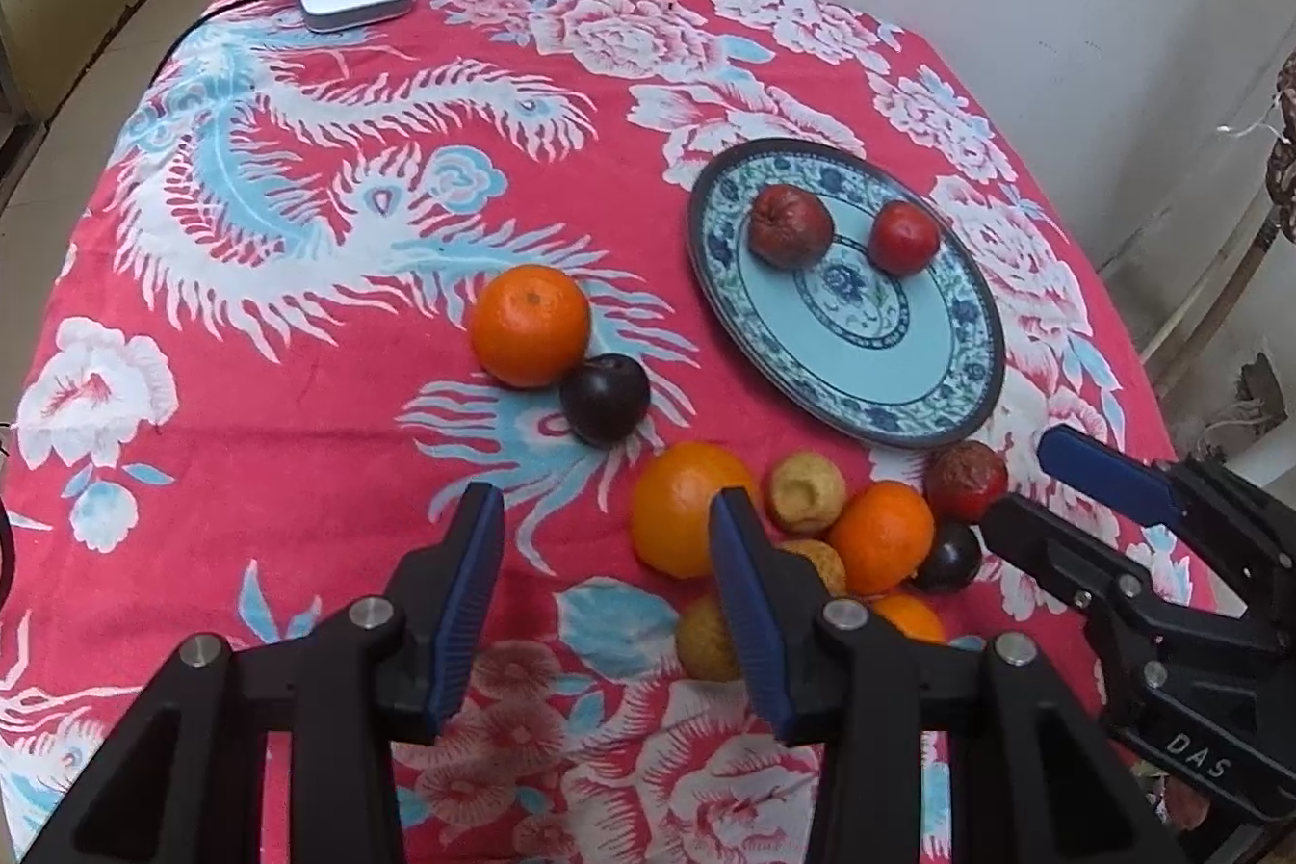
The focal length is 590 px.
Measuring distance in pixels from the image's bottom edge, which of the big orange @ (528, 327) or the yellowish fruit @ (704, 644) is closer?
the yellowish fruit
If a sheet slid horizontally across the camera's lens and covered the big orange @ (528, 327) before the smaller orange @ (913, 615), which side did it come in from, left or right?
left
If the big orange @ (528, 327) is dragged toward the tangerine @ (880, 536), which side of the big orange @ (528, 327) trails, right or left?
left
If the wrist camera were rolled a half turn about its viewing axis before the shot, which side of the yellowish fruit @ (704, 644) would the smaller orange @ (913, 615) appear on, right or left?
left
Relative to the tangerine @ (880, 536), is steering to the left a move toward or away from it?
away from
